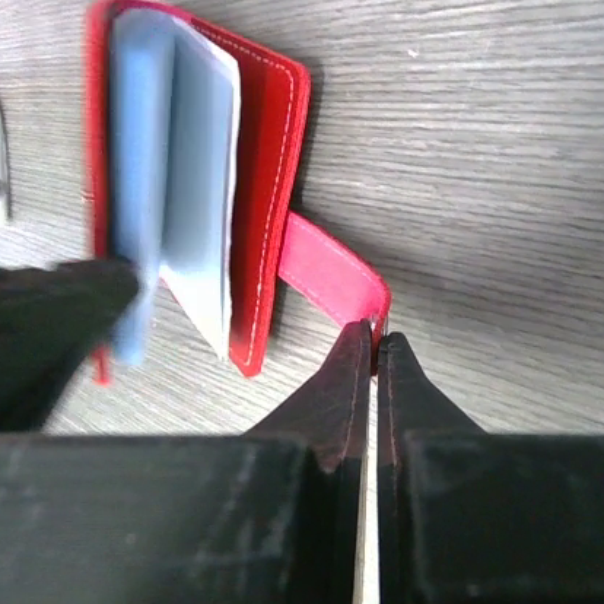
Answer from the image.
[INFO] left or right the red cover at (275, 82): left
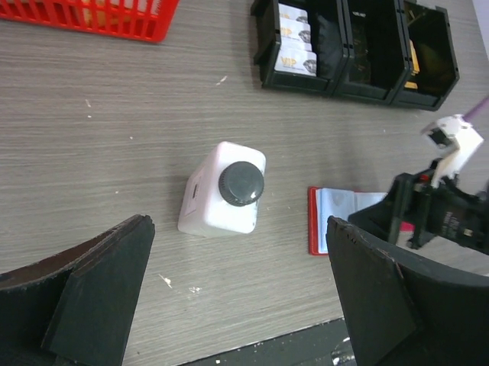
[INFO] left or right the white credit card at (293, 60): right
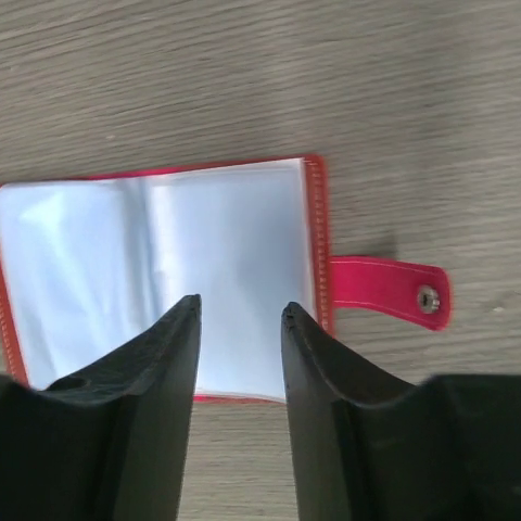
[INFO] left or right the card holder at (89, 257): left
